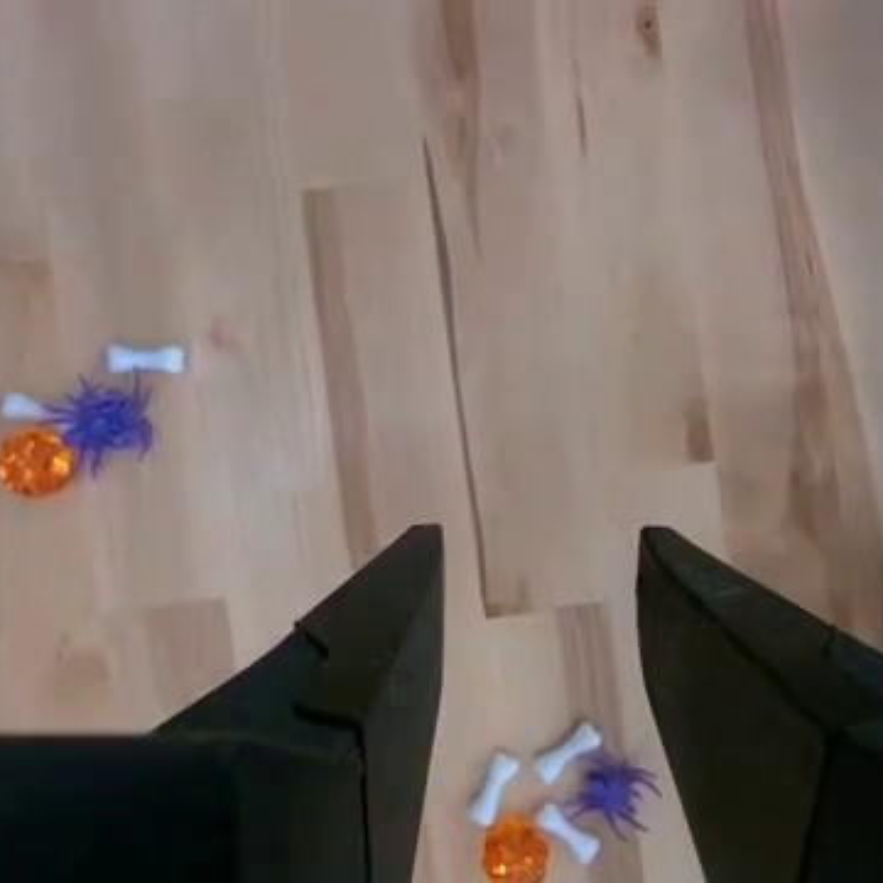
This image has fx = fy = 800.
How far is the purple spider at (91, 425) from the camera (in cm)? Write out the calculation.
Actual span ~ 3.1 cm
Edge pixels: (56, 428), (151, 422)
Span in pixels = sqrt((151 - 56)**2 + (428 - 422)**2) = 95 px
Depth = focal length * actual span / span in pixels = 800 * 3.1 / 95 = 26.1 cm
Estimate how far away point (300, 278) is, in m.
0.272
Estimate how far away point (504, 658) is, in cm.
27.8
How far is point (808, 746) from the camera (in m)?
0.063
